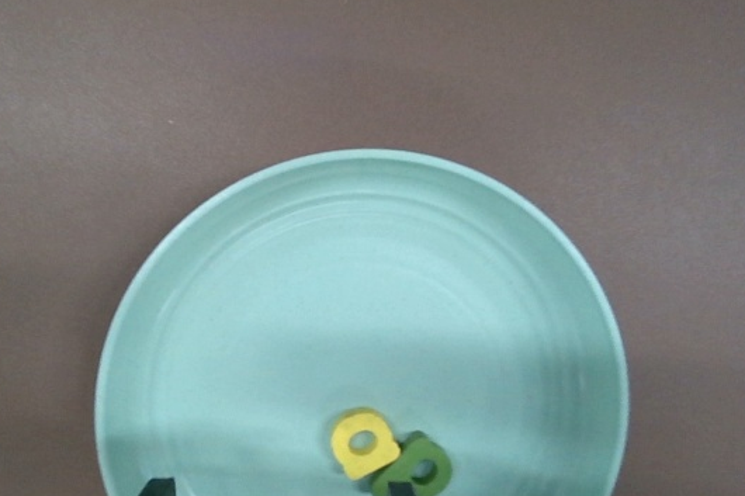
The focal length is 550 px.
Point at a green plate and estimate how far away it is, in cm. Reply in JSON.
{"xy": [219, 323], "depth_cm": 21.3}
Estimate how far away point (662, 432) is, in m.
0.235
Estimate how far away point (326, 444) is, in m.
0.224
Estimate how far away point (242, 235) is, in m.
0.204
